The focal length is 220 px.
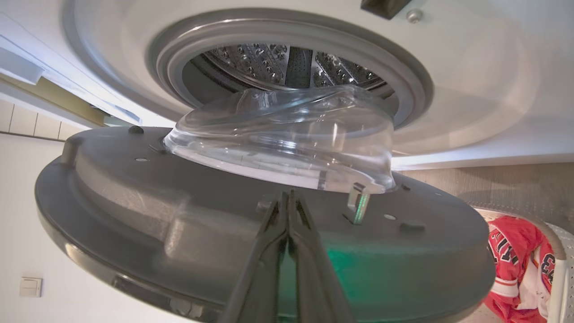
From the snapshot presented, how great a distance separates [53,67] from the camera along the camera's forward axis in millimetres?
226

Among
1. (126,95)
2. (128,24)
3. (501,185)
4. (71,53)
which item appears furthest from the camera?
(501,185)

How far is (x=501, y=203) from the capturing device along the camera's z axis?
1.200ft

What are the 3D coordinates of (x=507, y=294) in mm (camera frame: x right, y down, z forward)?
(325, 191, 304)

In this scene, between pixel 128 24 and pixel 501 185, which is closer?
pixel 128 24

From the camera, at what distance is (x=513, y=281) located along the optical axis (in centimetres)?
30.2

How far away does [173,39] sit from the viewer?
0.567ft

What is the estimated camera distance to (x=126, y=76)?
24.7 centimetres

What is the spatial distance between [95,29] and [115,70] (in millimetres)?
74

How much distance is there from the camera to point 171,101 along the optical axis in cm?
31.3

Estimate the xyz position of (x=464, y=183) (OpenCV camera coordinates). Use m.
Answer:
(0.352, 0.039, 0.425)

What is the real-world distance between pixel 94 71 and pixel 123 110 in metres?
0.17

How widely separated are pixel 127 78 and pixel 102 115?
344mm

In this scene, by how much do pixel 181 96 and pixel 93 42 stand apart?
98mm

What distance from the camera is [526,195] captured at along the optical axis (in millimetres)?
328

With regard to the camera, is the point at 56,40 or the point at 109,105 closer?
the point at 56,40

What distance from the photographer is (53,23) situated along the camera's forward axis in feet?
0.49
